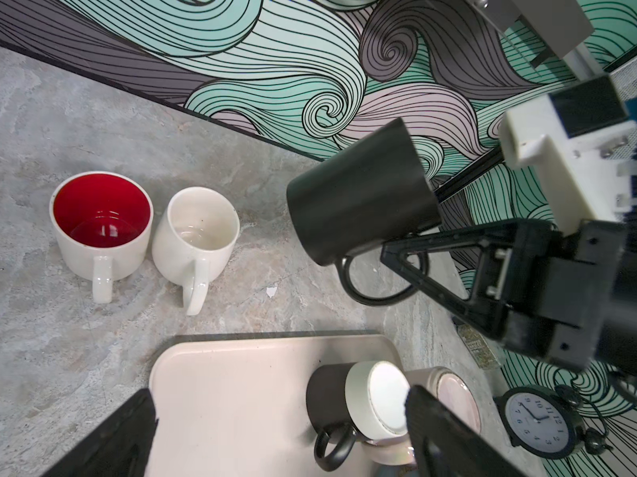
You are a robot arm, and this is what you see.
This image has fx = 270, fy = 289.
[request] Which way, right or left, would I slide the gripper in a photo edit to move it away from the red-lined mug seen at 100,206?
(A) left (B) right
[reply] B
[request] If the black mug seen at 362,201 and the red-lined mug seen at 100,206 swapped places, on which side of the black mug seen at 362,201 would the red-lined mug seen at 100,206 then be in the image, left or right?
(A) left (B) right
[reply] B
